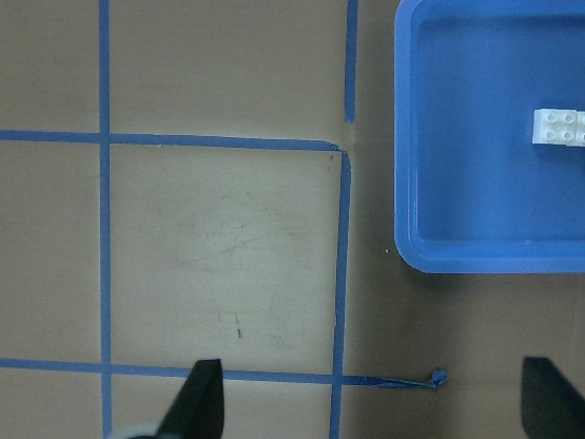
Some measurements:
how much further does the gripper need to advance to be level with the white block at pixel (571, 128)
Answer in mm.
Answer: about 305 mm
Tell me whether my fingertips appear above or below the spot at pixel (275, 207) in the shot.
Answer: below
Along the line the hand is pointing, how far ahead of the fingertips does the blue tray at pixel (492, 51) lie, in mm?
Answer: about 326 mm
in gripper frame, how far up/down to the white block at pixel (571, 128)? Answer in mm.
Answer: up by 79 mm
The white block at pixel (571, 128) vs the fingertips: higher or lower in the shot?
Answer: higher
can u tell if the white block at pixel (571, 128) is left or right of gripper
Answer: right
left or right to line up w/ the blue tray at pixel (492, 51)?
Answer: right
